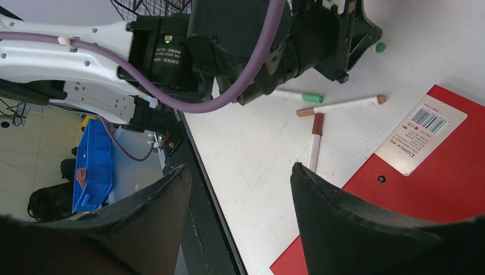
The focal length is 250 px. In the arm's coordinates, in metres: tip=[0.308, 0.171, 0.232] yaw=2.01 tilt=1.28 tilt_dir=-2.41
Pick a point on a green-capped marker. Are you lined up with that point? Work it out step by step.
Green-capped marker: pixel (310, 97)
Spot straight below the gripper: (367, 190)
Gap right in the image ≈ -0.058 m
Gap up in the image ≈ 0.139 m
Image right, in the arm's axes = (cos(yaw), sin(yaw)) = (cos(2.01), sin(2.01)) = (-0.425, 0.905)
Image up, in the arm's axes = (-sin(yaw), cos(yaw)) = (-0.905, -0.425)
Move = gap right × image right + gap up × image up = -0.058 × (-0.425, 0.905) + 0.139 × (-0.905, -0.425) = (-0.101, -0.112) m
Goal = tip + move = (0.308, 0.171) + (-0.101, -0.112) = (0.207, 0.059) m
Length of the move = √((-0.101)² + (-0.112)²) = 0.151 m
Lined up (within 0.02 m)? 0.151 ≥ 0.02, so no
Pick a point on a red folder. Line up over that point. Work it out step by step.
Red folder: pixel (438, 194)
Spot straight below the gripper: (367, 190)
Gap right in the image ≈ 0.071 m
Gap up in the image ≈ -0.009 m
Image right, in the arm's axes = (cos(yaw), sin(yaw)) = (cos(2.01), sin(2.01)) = (-0.425, 0.905)
Image up, in the arm's axes = (-sin(yaw), cos(yaw)) = (-0.905, -0.425)
Move = gap right × image right + gap up × image up = 0.071 × (-0.425, 0.905) + (-0.009) × (-0.905, -0.425) = (-0.022, 0.068) m
Goal = tip + move = (0.308, 0.171) + (-0.022, 0.068) = (0.286, 0.239) m
Length of the move = √((-0.022)² + 0.068²) = 0.071 m
Lined up to begin with (within 0.02 m)? 0.071 ≥ 0.02, so no
